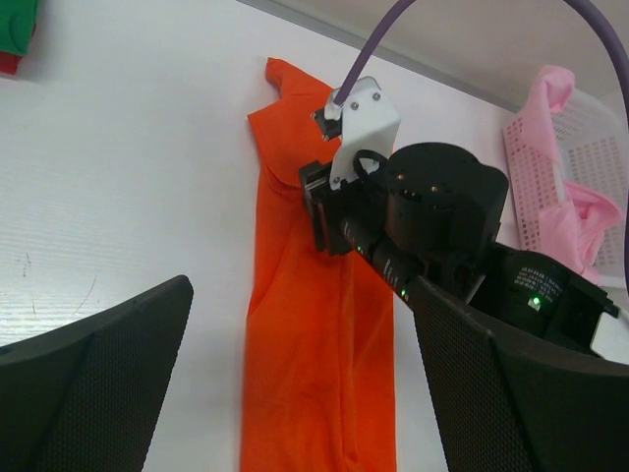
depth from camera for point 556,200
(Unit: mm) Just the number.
583
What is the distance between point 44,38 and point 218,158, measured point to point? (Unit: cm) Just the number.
19.9
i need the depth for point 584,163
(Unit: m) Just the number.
0.777
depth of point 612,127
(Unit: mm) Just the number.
746
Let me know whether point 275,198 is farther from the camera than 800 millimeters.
no
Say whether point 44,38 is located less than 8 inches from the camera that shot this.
no
